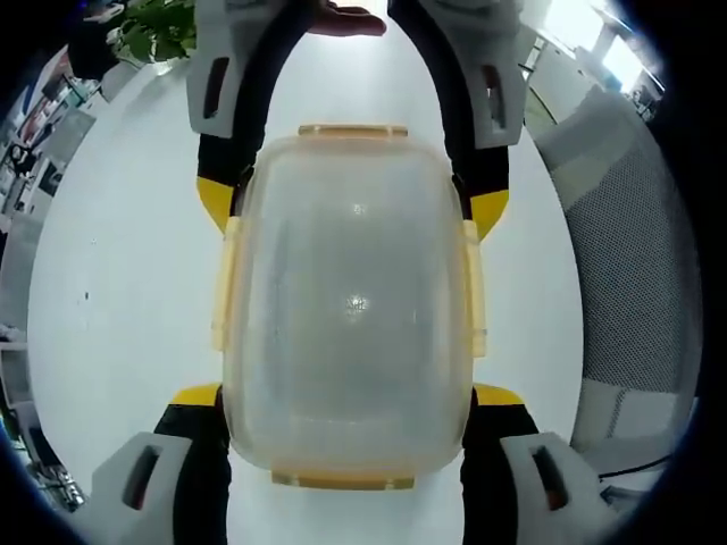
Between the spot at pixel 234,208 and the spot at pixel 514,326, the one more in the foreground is the spot at pixel 234,208.
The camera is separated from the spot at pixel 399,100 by 22.2 centimeters.
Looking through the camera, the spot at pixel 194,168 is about 19.8 centimeters away.
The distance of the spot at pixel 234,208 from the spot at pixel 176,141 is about 24.8 centimeters.
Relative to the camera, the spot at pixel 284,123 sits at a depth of 21.1 centimeters.
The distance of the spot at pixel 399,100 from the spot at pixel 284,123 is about 13.2 centimeters.
